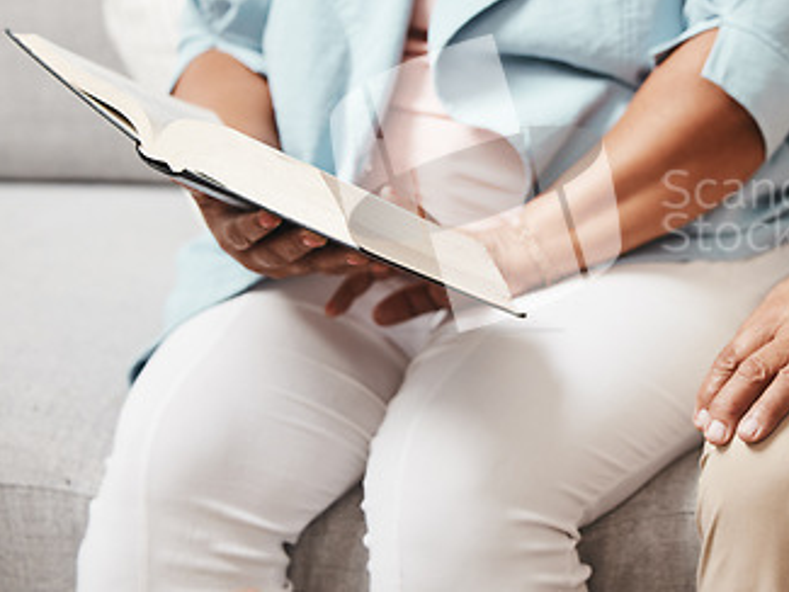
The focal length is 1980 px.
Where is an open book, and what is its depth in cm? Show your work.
Location: (270, 178)
Edges: (8, 32), (518, 314)
Size in the image = sqrt((518 - 8)^2 + (314 - 32)^2) = 583 px
Actual size ≈ 37.2 cm
Depth = focal length * actual size / size in the image = 1980 * 37.2 / 583 = 126.3 cm
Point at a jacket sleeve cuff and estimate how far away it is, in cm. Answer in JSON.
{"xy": [753, 78], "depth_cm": 145.5}
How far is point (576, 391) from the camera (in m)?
1.372
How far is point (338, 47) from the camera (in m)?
1.546
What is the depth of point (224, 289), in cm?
150.6
